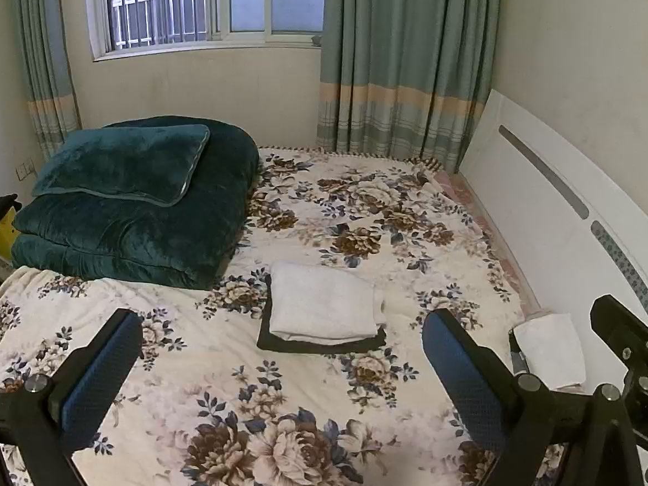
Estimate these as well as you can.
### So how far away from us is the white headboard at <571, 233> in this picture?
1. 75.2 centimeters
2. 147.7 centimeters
1. 75.2 centimeters

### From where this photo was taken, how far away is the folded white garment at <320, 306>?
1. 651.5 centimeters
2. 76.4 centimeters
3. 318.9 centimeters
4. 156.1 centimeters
2. 76.4 centimeters

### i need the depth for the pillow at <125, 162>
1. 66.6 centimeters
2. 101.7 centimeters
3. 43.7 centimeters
2. 101.7 centimeters

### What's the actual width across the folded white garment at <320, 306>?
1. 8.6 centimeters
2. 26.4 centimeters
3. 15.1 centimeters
2. 26.4 centimeters

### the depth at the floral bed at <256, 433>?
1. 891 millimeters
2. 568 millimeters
2. 568 millimeters

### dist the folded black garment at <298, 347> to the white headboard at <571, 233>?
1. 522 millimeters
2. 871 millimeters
2. 871 millimeters

